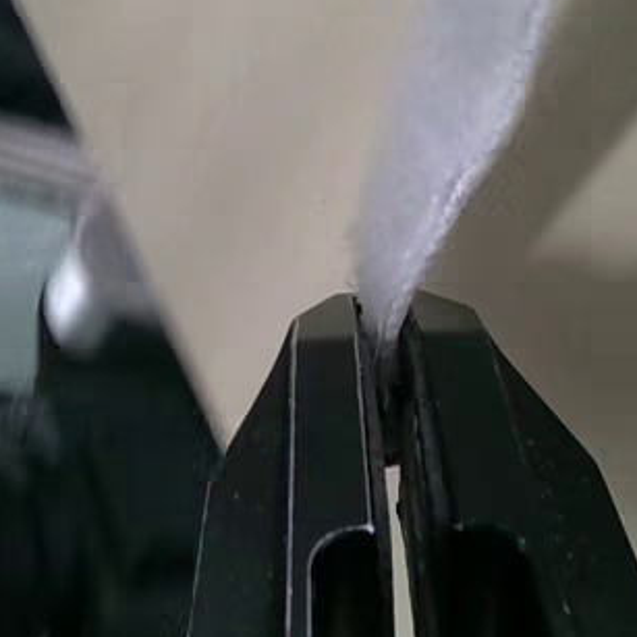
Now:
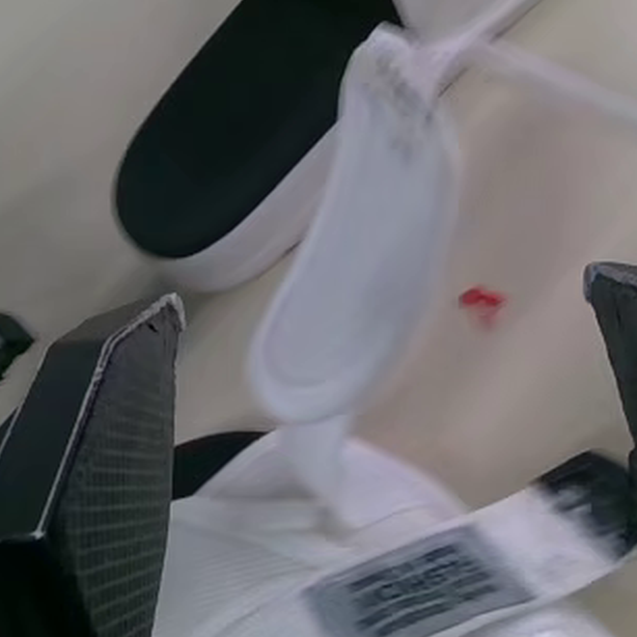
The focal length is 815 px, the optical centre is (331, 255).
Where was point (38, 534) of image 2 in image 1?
on the gripper
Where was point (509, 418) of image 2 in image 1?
out of view
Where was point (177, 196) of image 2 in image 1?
out of view
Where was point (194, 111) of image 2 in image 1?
out of view
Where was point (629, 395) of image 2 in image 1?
on the gripper
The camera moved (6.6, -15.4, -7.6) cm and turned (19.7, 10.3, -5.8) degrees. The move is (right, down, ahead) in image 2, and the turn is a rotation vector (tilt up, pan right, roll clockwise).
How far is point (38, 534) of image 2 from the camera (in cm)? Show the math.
Same point in image 1: it moves with the camera, so can't triangulate
Depth ~ 6.0 cm
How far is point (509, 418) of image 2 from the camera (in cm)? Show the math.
Same point in image 1: out of view, so can't triangulate
Depth ~ 19.9 cm
